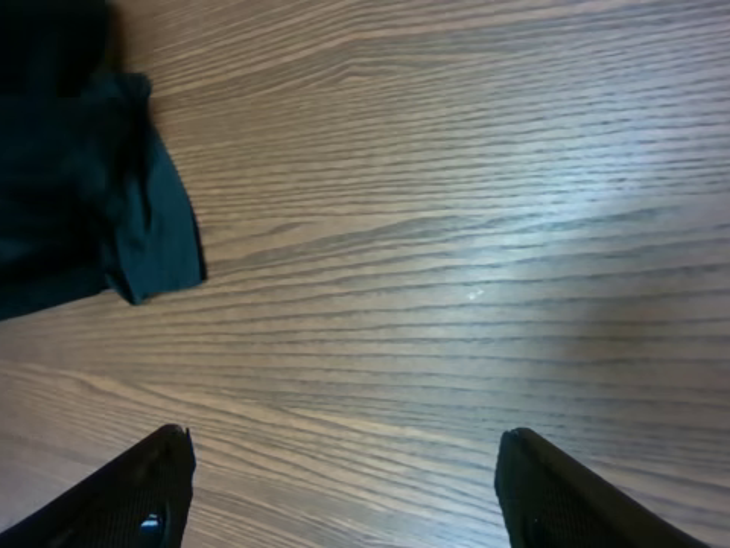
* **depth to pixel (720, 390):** 22.0 cm.
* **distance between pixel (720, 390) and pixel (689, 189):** 8.8 cm.
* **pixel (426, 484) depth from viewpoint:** 28.2 cm.
